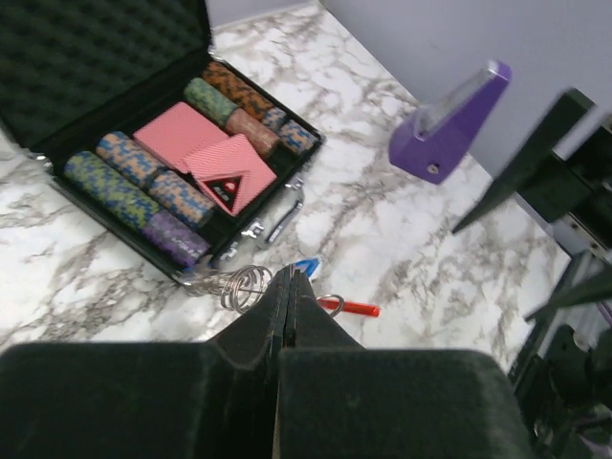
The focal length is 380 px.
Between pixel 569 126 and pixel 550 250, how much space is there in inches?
20.48

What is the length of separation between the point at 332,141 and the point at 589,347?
52.7 centimetres

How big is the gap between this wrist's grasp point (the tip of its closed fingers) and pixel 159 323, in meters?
0.303

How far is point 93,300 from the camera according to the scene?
386 mm

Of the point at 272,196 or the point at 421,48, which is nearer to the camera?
the point at 272,196

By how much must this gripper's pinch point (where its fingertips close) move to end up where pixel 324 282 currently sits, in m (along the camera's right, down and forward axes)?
(0.027, 0.044, 0.340)

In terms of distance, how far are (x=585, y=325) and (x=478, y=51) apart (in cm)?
50.8

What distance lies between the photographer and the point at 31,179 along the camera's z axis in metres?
0.418

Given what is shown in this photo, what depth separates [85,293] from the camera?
0.387m

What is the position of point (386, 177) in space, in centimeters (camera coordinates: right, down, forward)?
(12.8, -9.3, 61.4)

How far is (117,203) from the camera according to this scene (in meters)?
0.395

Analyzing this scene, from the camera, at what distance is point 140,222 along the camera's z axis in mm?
396

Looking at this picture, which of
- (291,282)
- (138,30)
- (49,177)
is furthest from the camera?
(138,30)

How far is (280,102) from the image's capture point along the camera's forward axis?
0.550 meters

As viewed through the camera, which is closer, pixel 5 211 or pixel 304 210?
pixel 5 211

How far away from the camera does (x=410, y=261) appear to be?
554mm

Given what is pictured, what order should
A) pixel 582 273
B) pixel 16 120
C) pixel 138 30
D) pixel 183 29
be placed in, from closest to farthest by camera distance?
1. pixel 16 120
2. pixel 138 30
3. pixel 183 29
4. pixel 582 273

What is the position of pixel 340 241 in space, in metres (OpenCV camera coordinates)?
(0.045, 0.010, 0.526)

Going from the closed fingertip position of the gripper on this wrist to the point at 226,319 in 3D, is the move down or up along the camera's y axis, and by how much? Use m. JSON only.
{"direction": "down", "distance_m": 0.079}

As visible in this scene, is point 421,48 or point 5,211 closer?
point 5,211

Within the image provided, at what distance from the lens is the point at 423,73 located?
29.69 inches

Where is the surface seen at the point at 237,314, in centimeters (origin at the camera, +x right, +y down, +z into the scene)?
(-8.2, 9.3, 43.3)

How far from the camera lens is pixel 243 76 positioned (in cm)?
54.5

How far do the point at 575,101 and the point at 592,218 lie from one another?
0.317ft

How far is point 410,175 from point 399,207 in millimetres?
78

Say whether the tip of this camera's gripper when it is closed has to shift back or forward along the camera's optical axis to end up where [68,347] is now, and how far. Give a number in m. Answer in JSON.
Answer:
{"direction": "back", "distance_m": 0.115}

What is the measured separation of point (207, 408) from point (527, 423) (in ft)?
1.964
